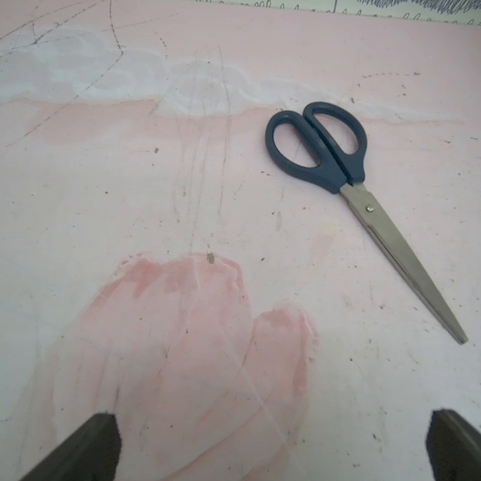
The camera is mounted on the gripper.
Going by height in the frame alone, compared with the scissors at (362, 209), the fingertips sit lower.
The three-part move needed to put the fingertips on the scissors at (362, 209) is 5 cm to the right, 2 cm up and 12 cm forward.
